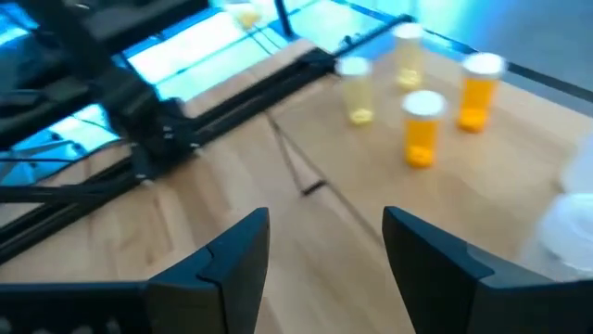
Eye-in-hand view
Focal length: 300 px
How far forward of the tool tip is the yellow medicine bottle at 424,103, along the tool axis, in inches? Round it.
5 inches.
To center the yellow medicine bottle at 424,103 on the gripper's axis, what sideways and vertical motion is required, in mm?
Right: 75 millimetres, up: 24 millimetres.
